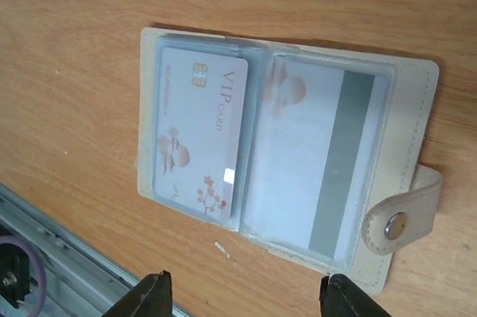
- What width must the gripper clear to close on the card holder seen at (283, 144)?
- About 10 cm, judging by the image.
